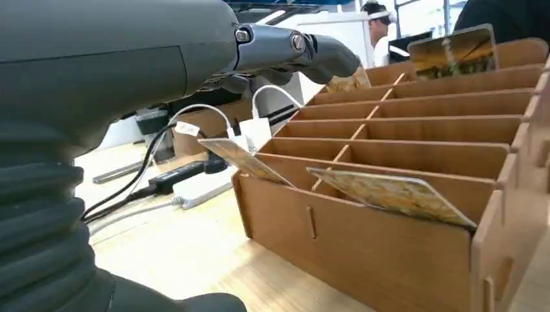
Prompt: Figure out whether the spot at (357, 266) or the spot at (268, 223) is nearer the camera.
Response: Pretty sure it's the spot at (357, 266).

Prompt: How far are the spot at (326, 25) and the spot at (268, 223) from each other? Answer in cm.
Response: Just about 41.4 cm.

Prompt: depth from camera for the spot at (303, 20)
Answer in cm.
Response: Roughly 47.5 cm from the viewpoint.

Prompt: Could you estimate how far the spot at (443, 245) is from the camera? Answer in cm.
Response: It's roughly 11.7 cm from the lens.

Prompt: Which is the more faraway one, the spot at (516, 100) or the spot at (326, 25)?
Response: The spot at (326, 25) is deeper.

